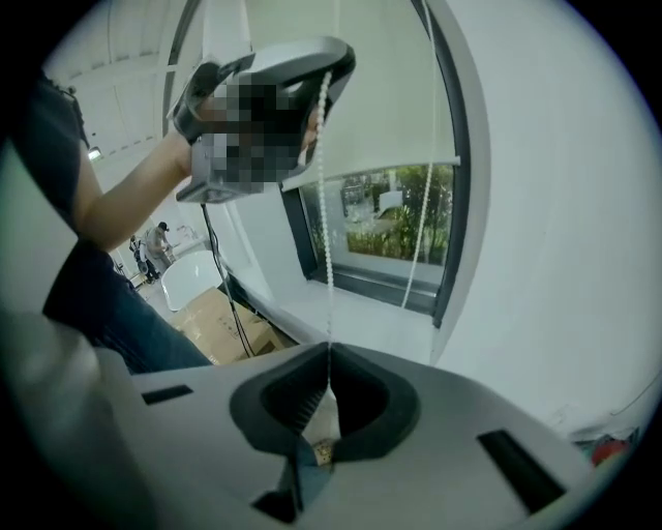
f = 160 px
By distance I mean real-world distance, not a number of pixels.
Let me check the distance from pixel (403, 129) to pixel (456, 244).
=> roughly 364mm
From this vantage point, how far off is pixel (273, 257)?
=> Looks like 755mm.
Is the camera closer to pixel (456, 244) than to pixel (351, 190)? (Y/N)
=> Y.
